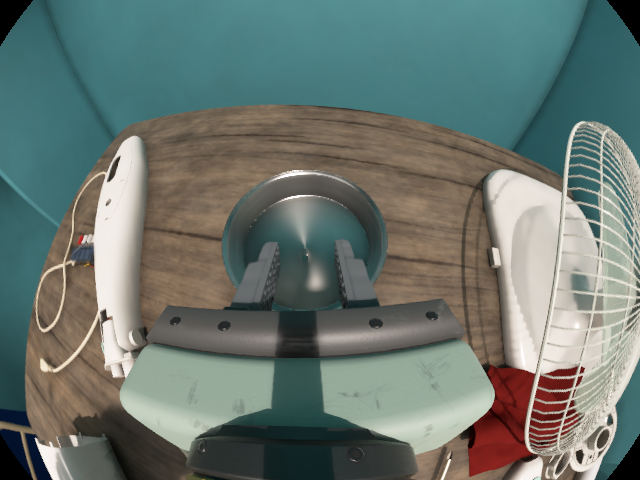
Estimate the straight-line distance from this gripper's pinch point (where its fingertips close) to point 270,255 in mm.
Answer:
32

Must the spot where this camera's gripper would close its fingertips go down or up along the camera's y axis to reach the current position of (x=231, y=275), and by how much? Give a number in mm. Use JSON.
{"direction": "down", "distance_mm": 21}

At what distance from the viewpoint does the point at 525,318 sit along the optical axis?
0.166 meters

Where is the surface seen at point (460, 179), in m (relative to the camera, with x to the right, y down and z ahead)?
(0.211, -0.091, 0.284)

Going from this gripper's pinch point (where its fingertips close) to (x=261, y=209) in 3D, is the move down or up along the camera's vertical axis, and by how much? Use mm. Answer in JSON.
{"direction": "up", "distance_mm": 43}

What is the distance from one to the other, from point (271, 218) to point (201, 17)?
63.1cm

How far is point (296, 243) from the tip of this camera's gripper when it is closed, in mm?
62

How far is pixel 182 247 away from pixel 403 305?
252 millimetres

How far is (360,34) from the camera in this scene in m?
0.377

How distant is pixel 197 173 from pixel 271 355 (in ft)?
1.029

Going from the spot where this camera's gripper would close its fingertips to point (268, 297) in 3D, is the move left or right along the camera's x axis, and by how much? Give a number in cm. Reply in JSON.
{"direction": "left", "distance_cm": 1.8}

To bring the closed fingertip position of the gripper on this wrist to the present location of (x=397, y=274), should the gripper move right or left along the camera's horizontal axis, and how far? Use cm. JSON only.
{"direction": "right", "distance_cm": 8.9}

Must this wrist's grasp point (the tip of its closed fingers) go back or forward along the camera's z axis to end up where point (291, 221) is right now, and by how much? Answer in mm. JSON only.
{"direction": "forward", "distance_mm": 72}

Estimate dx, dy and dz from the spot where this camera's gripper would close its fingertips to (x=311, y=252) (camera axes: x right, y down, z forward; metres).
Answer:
(0.001, 0.003, 0.056)

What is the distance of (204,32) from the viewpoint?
14.57 inches

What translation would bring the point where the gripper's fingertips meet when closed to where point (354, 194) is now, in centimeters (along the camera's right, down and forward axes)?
(4.5, -5.6, 6.1)

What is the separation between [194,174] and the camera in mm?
289

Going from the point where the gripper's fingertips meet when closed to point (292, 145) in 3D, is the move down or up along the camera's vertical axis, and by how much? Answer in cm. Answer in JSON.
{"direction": "up", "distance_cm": 14.8}

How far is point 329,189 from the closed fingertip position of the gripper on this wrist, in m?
0.101

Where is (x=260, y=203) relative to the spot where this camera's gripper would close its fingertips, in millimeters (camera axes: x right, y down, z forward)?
(-54, -48, 70)
